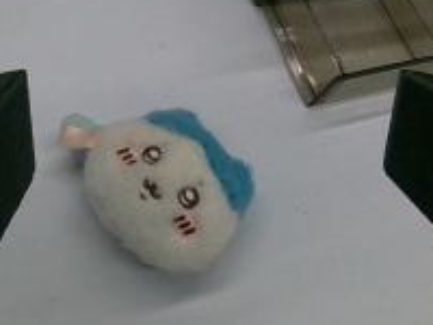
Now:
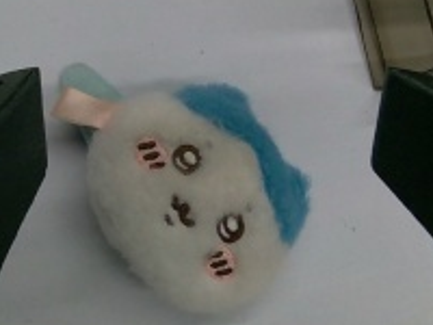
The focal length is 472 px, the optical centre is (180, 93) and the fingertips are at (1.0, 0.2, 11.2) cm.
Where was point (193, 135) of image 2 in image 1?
[154, 138]
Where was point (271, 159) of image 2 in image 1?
[215, 151]
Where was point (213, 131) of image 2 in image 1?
[168, 134]
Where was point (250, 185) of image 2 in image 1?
[199, 166]
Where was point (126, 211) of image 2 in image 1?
[112, 195]
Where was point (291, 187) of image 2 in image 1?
[234, 170]
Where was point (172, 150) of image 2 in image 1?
[141, 151]
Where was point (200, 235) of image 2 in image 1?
[166, 204]
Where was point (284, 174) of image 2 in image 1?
[227, 161]
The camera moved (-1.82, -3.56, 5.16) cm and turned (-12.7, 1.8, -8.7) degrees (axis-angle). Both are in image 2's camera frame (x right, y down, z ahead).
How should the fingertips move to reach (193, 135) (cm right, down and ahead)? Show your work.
In image 1: (154, 138)
Lens distortion: small
Corrected for the turn = (154, 138) rotated by (12.7, -1.8, 8.7) degrees = (140, 28)
Disparity in y = 28 − 135 = -107 px
Pixels from centre = 28 − 93 = -65 px
Depth = (focal length × move down − pixels from centre × move ahead) / disparity = (472 × (-3.56) − (-65) × 5.16) / (-107) = (-1680.32 − (-335.4)) / (-107) = -1344.92 / (-107) = 12.6 cm
Right of the camera = (x − centre x) × depth / focal length = (193 − 180) × 12.6 / 472 = 0.3 cm
Down from the camera = (y − centre y) × depth / focal length = (135 − 93) × 12.6 / 472 = 1.1 cm
Offset = (right, down, depth) − fingertips = (0.3, 1.1, 12.6) − (1.0, 0.2, 11.2) = (-0.7, 0.9, 1.4) cm
Would closing now pinch that exact spot? maybe
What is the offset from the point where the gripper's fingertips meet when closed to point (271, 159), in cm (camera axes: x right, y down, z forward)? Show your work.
In image 1: (215, 151)
Lens distortion: small
Corrected for the turn = (215, 151) rotated by (12.7, -1.8, 8.7) degrees = (199, 50)
Disparity in y = 50 − 159 = -109 px
Pixels from centre = 50 − 93 = -43 px
Depth = (focal length × move down − pixels from centre × move ahead) / disparity = (472 × (-3.56) − (-43) × 5.16) / (-109) = (-1680.32 − (-221.88)) / (-109) = -1458.44 / (-109) = 13.4 cm
Right of the camera = (x − centre x) × depth / focal length = (271 − 180) × 13.4 / 472 = 2.6 cm
Down from the camera = (y − centre y) × depth / focal length = (159 − 93) × 13.4 / 472 = 1.9 cm
Offset = (right, down, depth) − fingertips = (2.6, 1.9, 13.4) − (1.0, 0.2, 11.2) = (1.6, 1.7, 2.2) cm
Would closing now pinch that exact spot? no
